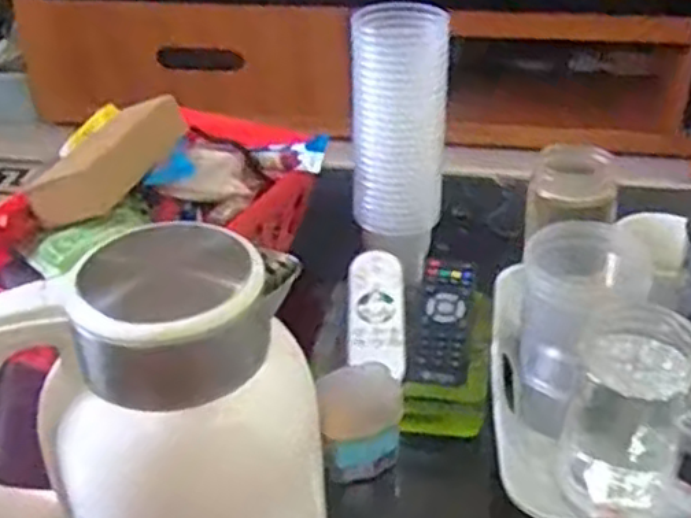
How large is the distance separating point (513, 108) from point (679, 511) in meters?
1.40

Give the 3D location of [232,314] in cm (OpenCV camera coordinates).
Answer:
(-5.8, 2.8, 44.0)

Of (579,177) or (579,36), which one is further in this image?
(579,36)

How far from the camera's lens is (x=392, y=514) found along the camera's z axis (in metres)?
0.64

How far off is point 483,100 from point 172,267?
4.955 ft

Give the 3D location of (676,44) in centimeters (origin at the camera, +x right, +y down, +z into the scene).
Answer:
(66.2, -42.9, 171.7)

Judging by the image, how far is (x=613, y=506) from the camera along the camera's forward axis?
562 millimetres

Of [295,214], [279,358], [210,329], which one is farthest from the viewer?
[295,214]

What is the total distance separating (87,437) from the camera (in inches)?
18.54

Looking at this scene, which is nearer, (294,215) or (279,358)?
(279,358)

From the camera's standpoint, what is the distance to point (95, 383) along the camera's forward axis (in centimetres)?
47.4

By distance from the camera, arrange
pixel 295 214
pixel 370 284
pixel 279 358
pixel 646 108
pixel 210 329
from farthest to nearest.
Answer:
pixel 646 108
pixel 295 214
pixel 370 284
pixel 279 358
pixel 210 329

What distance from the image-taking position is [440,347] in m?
0.69

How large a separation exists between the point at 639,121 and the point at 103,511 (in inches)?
61.83

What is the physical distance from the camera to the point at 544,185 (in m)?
0.65

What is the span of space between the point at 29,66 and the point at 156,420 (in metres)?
1.67

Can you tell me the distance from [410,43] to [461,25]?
4.445 ft

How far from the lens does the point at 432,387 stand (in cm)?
66.2

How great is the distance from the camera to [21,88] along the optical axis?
205.2 cm

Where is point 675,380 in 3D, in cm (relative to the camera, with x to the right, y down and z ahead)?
(20.2, 7.4, 53.4)

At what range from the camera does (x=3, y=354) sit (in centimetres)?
45.6

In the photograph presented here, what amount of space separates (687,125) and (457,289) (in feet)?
4.17

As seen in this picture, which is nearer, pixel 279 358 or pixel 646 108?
pixel 279 358
